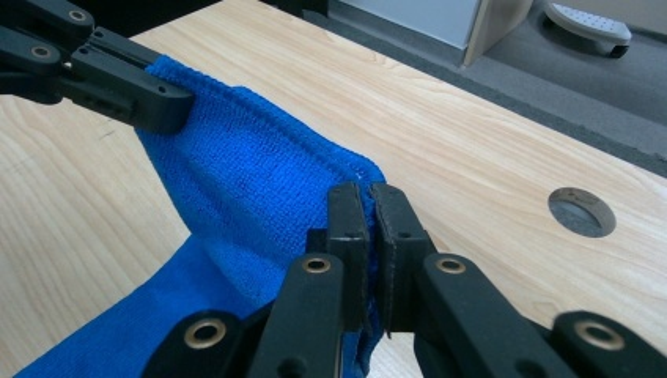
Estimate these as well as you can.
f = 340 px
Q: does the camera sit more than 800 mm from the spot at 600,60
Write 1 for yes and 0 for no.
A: 1
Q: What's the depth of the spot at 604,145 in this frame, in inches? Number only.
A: 44.5
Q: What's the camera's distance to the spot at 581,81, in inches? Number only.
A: 53.5
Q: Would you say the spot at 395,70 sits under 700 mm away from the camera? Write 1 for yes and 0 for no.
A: 1
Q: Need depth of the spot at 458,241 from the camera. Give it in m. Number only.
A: 0.260
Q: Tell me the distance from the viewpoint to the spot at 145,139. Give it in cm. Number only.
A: 15.4
